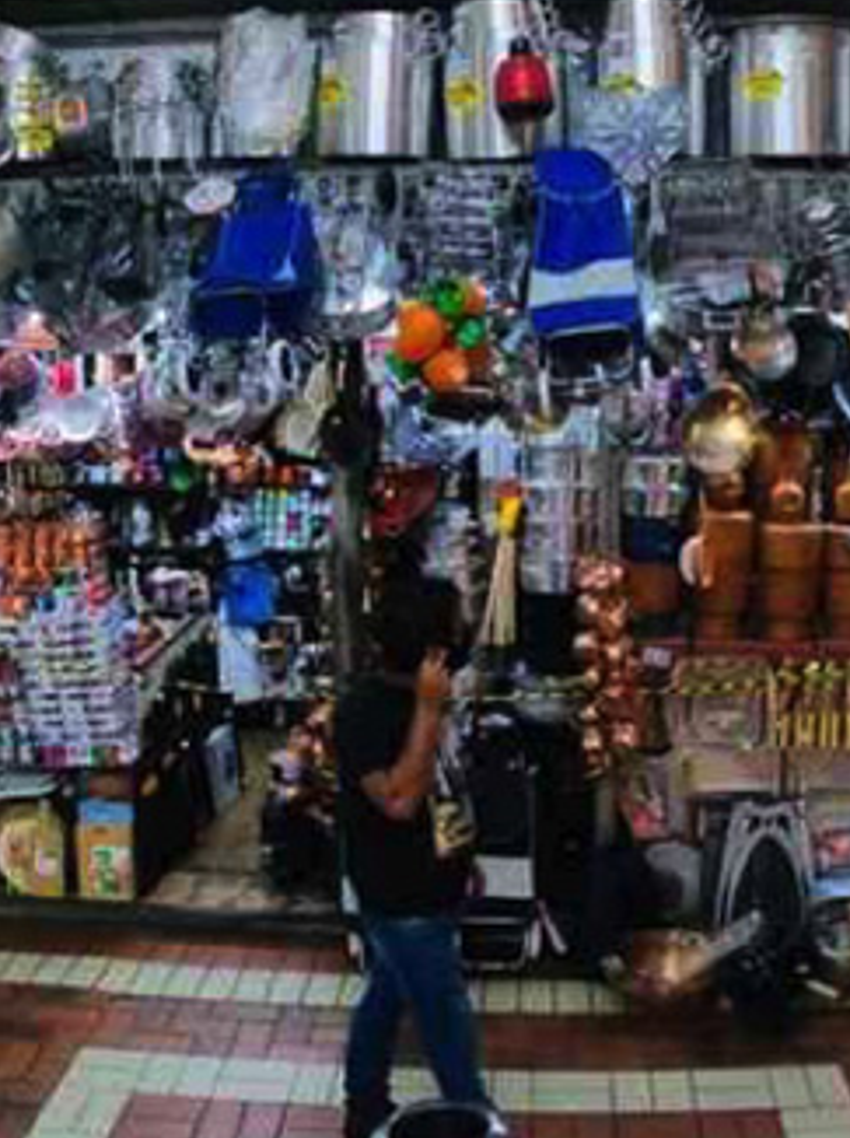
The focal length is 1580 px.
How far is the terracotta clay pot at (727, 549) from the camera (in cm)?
608.2
